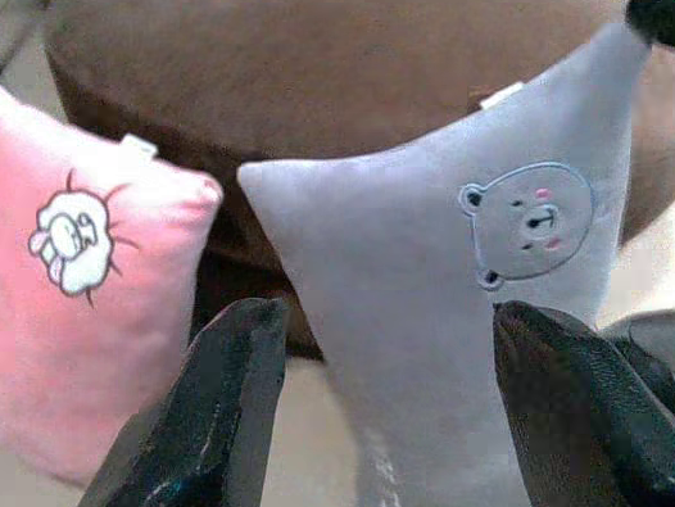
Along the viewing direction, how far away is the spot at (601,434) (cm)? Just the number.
6.2
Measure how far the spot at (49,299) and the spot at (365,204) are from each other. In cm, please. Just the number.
27.3
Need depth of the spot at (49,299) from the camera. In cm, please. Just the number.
42.8
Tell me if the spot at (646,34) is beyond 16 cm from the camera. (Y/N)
Y
